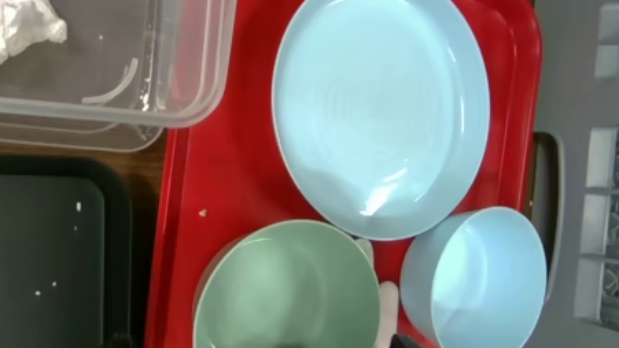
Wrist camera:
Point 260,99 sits 28.5cm from the camera.
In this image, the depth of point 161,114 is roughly 15.8cm.
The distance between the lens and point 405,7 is 33.1cm.
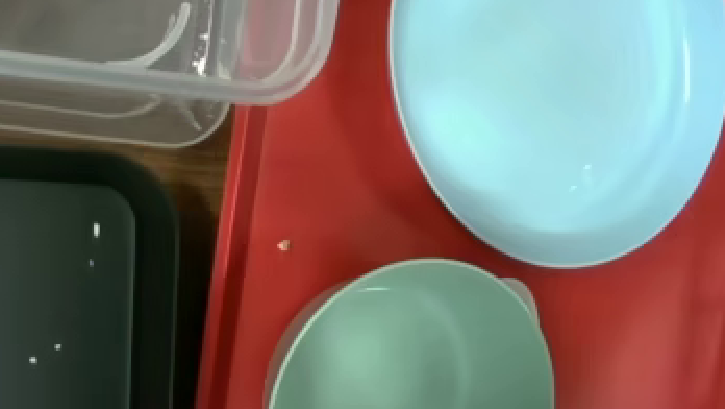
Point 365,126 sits 28.2cm from the camera.
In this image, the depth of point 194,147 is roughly 25.6cm.
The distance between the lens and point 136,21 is 24.4cm.
